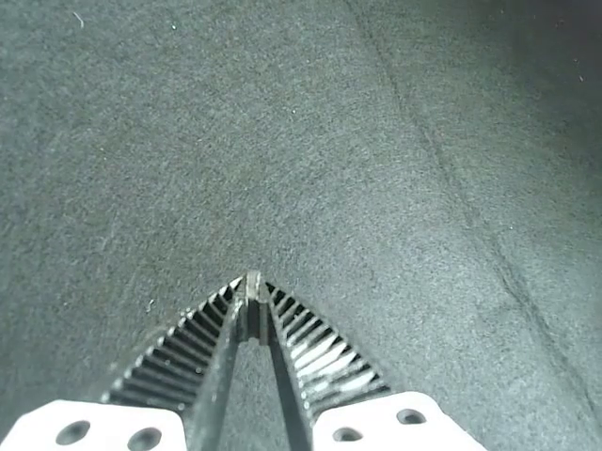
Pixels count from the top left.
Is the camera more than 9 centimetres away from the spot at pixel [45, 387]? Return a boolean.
True
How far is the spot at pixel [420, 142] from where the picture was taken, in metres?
~0.224 metres
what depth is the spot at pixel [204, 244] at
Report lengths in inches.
~6.8 inches
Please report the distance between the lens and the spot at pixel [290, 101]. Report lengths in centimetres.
~21.4 centimetres
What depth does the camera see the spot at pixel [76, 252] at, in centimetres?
~15.8 centimetres
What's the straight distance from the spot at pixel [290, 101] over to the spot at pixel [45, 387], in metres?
~0.157 metres
